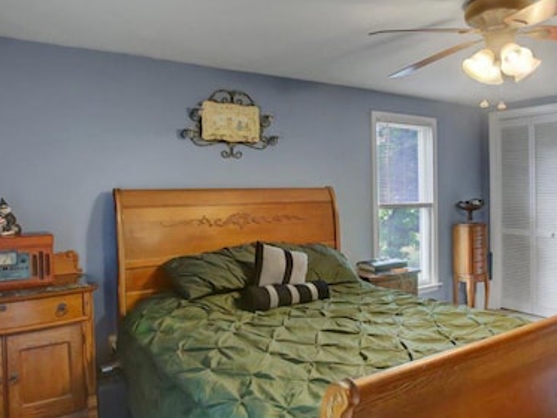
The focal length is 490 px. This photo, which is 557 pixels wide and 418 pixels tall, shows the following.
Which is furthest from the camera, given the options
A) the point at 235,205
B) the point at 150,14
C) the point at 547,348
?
the point at 235,205

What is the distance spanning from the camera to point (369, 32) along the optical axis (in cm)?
280

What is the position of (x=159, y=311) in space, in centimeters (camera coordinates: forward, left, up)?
(290, 67, -58)

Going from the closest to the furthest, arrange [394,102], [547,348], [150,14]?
1. [547,348]
2. [150,14]
3. [394,102]

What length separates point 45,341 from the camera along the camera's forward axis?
2.79 m

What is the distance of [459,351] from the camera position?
1412mm

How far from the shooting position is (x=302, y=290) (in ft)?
9.97

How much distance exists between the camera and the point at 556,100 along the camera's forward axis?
458 cm

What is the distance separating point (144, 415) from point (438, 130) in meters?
3.79

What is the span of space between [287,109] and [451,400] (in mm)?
2962

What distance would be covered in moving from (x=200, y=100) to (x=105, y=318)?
163 cm

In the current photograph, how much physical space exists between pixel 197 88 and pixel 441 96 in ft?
7.96

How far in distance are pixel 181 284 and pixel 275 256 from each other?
60 cm

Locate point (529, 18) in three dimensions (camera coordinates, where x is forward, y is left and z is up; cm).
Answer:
(193, -105, 79)

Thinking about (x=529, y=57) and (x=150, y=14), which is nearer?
(x=529, y=57)

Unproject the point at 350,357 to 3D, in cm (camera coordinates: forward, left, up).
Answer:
(203, -30, -62)

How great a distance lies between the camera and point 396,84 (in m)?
4.18

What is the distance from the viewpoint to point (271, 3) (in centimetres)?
241

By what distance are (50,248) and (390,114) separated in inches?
122

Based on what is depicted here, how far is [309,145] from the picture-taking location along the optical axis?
4.14 meters

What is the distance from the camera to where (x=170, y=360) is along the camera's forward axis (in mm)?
2238

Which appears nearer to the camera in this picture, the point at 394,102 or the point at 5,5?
the point at 5,5
